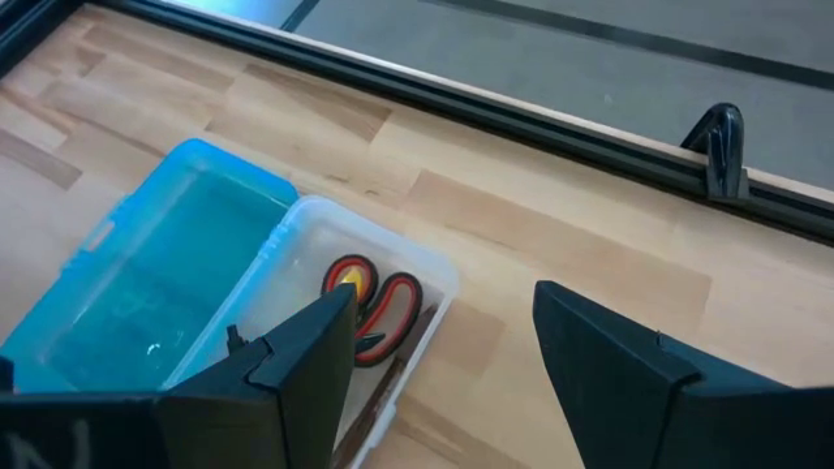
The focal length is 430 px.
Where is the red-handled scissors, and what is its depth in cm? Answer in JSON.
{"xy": [378, 344], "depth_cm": 28.4}
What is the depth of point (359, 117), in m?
0.380
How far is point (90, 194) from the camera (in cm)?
38.5
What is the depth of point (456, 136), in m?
0.356
